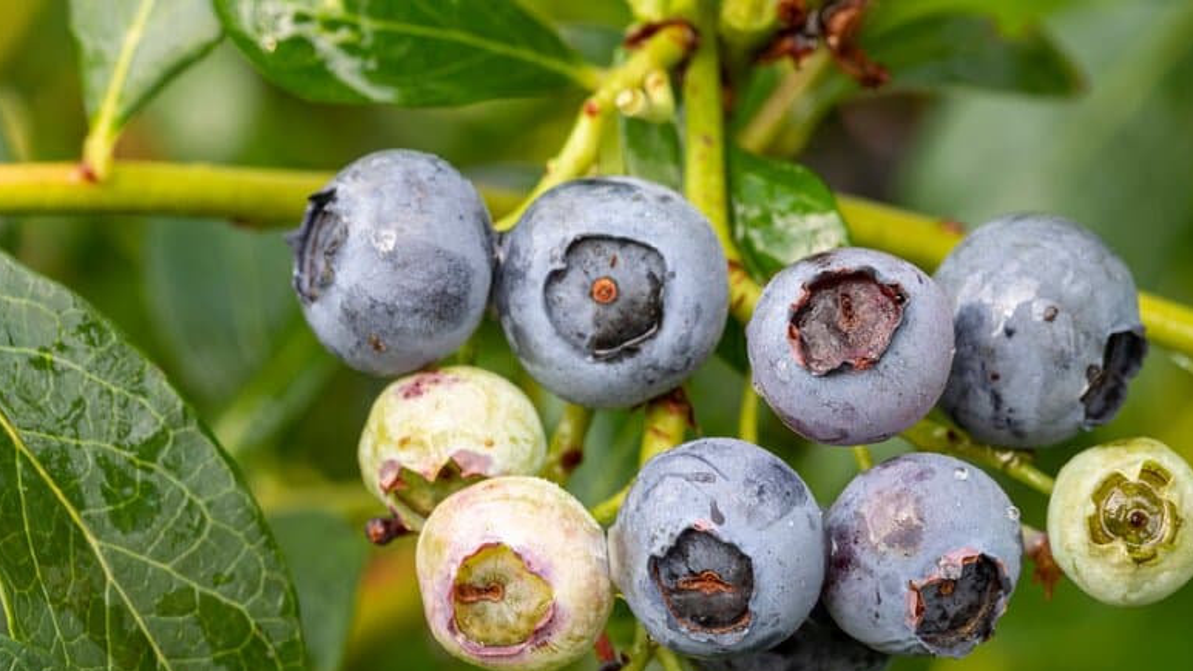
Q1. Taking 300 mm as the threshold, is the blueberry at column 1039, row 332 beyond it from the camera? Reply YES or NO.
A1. NO

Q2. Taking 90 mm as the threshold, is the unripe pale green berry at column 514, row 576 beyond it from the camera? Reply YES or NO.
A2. YES

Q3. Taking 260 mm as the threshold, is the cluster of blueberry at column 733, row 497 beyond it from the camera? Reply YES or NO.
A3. NO

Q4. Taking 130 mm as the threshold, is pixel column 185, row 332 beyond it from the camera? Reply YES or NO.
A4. YES

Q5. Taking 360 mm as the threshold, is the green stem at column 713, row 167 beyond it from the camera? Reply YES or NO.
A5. NO

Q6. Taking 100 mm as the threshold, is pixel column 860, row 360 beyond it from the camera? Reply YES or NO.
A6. YES

